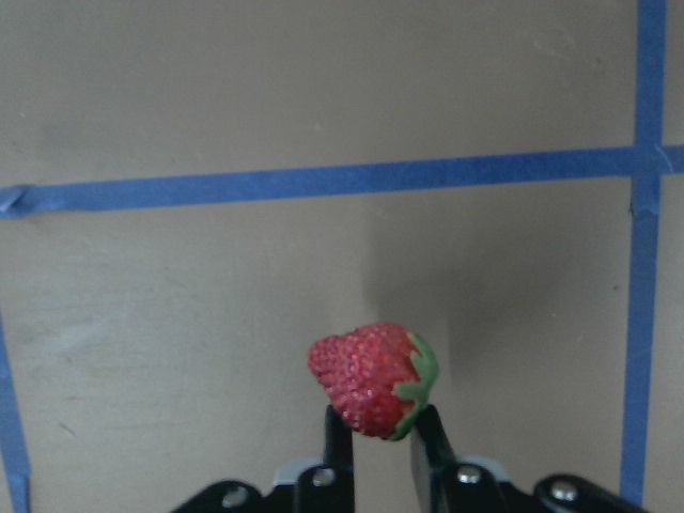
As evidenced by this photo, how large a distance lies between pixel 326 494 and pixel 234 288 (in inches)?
3.50

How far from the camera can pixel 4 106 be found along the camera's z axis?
0.164 metres

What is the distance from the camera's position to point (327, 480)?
11.2 cm

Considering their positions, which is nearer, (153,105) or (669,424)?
(153,105)

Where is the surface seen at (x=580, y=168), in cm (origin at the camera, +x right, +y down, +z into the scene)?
(8.4, -3.2, 17.5)

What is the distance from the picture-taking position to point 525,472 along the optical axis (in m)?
0.195

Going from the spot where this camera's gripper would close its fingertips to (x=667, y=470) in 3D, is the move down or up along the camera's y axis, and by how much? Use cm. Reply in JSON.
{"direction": "down", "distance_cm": 2.7}

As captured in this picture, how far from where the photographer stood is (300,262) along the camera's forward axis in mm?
177

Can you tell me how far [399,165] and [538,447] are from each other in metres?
0.122

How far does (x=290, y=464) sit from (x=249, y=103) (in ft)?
0.438

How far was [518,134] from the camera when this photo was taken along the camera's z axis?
0.565 feet

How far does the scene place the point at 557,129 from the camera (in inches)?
6.79

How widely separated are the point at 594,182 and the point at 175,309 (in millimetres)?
156

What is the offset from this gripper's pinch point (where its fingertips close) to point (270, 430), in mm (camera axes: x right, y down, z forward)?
(-40, 7, 28)

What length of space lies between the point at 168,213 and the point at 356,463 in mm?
117

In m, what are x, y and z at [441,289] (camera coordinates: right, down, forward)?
(0.036, 0.011, 0.181)

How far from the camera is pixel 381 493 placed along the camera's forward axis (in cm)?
19.4

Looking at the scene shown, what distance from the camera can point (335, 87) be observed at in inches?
6.59

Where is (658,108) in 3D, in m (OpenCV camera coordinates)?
(0.110, -0.052, 0.172)

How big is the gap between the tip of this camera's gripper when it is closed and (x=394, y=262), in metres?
0.059

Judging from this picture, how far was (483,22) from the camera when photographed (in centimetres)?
16.5

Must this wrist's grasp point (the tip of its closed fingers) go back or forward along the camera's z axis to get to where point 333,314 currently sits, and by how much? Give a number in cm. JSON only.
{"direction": "forward", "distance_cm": 2.1}

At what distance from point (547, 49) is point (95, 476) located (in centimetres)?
22.6
